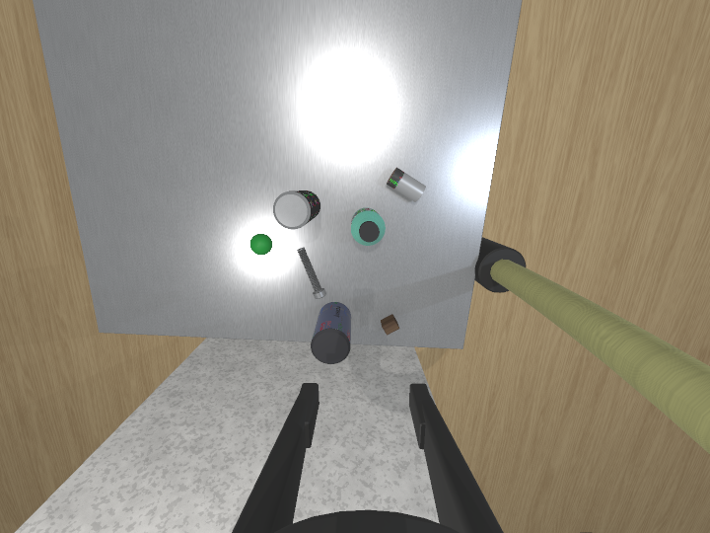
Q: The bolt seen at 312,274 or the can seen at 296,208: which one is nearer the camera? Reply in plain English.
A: That's the can.
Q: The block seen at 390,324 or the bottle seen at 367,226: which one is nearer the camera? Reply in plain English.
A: That's the bottle.
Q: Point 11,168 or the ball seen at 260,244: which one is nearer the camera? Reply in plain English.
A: That's the ball seen at 260,244.
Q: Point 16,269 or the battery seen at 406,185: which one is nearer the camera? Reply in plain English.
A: That's the battery seen at 406,185.
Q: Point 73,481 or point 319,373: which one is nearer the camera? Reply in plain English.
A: That's point 73,481.
